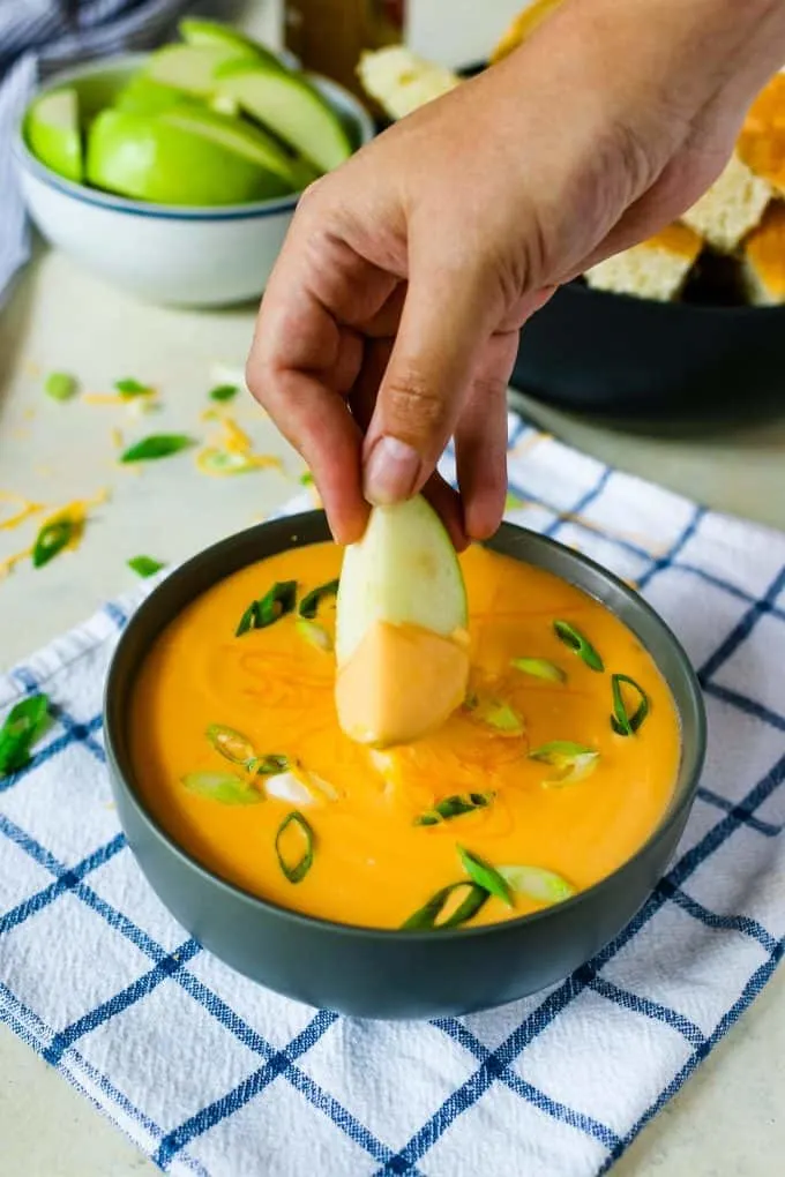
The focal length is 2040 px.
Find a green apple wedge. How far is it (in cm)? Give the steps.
Pixel: (184, 158)
Endpoints: (87, 145), (290, 174)
Size in pixels = √((290 - 87)² + (174 - 145)²) = 205 px
Actual size ≈ 7.3 cm
Depth = focal length · actual size / size in pixels = 2040 · 7.3 / 205 = 72.6 cm
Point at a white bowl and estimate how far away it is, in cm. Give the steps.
Pixel: (166, 231)
Endpoints: (24, 199), (283, 231)
Size in pixels = √((283 - 24)² + (231 - 199)²) = 261 px
Actual size ≈ 9.3 cm
Depth = focal length · actual size / size in pixels = 2040 · 9.3 / 261 = 72.7 cm
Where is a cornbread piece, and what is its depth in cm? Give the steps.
Pixel: (650, 267)
Endpoints: (591, 286), (702, 245)
Size in pixels = √((702 - 591)² + (286 - 245)²) = 118 px
Actual size ≈ 3.9 cm
Depth = focal length · actual size / size in pixels = 2040 · 3.9 / 118 = 67.4 cm
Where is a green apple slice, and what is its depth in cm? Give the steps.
Pixel: (400, 629)
Endpoints: (389, 744), (411, 499)
Size in pixels = √((411 - 389)² + (744 - 499)²) = 246 px
Actual size ≈ 6.1 cm
Depth = focal length · actual size / size in pixels = 2040 · 6.1 / 246 = 50.6 cm
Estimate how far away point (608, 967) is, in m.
0.516
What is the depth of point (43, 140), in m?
0.750
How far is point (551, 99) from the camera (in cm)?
48.0
